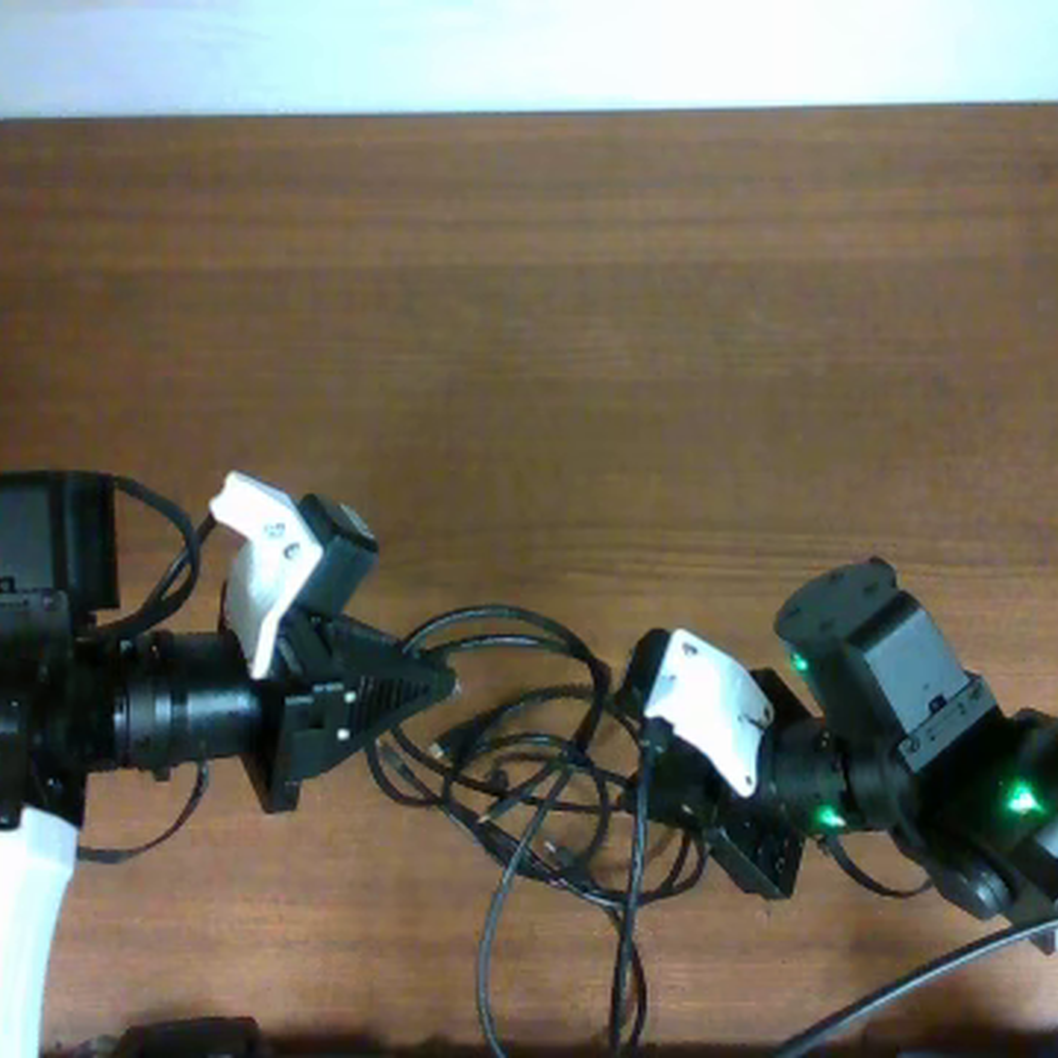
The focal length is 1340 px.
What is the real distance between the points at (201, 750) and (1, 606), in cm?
10.4
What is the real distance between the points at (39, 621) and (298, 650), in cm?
10.7
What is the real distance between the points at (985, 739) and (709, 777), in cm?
14.4
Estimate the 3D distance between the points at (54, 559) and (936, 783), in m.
0.375
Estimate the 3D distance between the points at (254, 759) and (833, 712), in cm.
25.6
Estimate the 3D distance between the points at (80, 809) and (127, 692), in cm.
6.5
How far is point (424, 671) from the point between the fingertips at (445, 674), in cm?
1.9
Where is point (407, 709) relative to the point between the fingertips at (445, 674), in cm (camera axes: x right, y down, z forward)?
-1.7, 1.5, -1.3
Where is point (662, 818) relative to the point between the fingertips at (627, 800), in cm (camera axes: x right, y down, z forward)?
1.8, 0.6, -1.8
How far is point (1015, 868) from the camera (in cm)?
51.4
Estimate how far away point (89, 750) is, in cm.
49.7
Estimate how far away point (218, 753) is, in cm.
58.1
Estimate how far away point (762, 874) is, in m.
0.645
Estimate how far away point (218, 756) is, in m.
0.584
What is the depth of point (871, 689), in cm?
56.6
